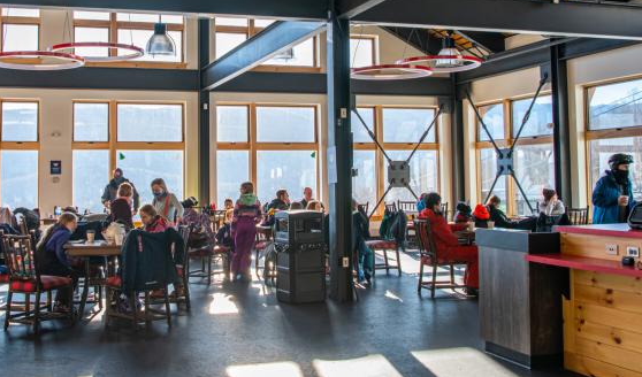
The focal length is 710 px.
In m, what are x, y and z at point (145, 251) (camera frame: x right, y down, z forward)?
(-1.56, 0.55, 6.21)

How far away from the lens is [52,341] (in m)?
5.83

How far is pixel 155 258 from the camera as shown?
20.7 feet

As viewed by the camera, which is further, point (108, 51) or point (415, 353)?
point (108, 51)

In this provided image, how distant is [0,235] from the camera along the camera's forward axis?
6480mm

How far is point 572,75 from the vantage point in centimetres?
1269

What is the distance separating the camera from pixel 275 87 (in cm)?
1463

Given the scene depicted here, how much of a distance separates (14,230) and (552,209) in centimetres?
700

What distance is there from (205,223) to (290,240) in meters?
2.24

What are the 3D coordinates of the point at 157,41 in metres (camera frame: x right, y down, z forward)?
(-2.48, -2.21, 10.36)

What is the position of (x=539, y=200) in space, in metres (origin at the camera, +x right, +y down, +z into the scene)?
(4.10, 0.20, 13.85)

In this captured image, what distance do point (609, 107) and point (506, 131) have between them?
8.13 feet

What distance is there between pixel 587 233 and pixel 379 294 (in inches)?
142

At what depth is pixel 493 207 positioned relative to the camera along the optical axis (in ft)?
32.0

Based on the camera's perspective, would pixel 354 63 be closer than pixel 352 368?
No

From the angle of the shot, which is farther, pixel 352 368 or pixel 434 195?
pixel 434 195

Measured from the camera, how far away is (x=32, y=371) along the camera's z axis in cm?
492

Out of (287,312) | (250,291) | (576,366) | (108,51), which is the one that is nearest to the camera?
(576,366)

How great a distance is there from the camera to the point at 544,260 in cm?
490

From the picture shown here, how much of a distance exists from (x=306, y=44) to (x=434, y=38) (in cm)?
277

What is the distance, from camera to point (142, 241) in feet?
20.2

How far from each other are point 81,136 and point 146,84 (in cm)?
165

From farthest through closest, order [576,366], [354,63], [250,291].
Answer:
1. [354,63]
2. [250,291]
3. [576,366]
